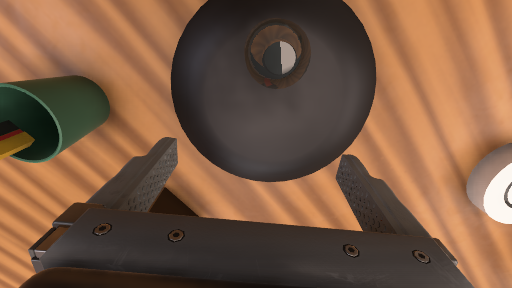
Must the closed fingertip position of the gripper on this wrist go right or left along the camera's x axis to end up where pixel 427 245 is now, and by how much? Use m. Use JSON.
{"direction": "right", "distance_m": 0.051}

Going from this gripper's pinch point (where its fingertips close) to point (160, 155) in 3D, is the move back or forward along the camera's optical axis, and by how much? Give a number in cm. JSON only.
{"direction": "back", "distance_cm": 2.9}

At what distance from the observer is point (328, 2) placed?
0.22m

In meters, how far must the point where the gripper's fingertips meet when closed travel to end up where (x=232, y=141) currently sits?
0.10

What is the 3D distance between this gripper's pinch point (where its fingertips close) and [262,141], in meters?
0.10

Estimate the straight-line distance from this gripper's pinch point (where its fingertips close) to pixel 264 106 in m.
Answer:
0.10

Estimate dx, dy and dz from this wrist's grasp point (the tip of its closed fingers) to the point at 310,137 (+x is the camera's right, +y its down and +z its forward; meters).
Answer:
(0.058, -0.017, 0.096)

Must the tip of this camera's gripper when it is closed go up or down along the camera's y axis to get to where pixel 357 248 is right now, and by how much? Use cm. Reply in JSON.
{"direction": "down", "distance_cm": 2.1}

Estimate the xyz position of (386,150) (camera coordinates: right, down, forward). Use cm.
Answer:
(15.8, 0.8, 28.7)

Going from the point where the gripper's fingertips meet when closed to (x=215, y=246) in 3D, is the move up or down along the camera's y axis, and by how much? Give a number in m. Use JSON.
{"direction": "down", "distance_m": 0.018}

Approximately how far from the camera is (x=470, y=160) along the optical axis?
0.29 metres

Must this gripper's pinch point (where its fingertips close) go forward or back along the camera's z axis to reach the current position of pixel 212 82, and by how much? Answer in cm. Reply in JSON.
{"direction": "forward", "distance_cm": 7.4}

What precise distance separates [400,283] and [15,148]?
0.27 meters

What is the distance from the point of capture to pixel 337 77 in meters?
0.23

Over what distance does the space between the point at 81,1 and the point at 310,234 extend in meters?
0.29

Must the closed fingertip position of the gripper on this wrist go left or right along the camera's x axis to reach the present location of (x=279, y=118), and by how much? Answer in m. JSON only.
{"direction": "right", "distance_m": 0.023}

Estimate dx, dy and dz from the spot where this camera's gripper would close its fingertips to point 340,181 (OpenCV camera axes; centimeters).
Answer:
(5.4, 1.5, -0.6)

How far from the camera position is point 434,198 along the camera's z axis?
1.029 ft

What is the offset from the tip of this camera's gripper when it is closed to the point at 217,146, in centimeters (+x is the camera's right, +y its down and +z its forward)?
(-4.5, -0.7, 10.5)

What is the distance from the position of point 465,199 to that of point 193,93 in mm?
370
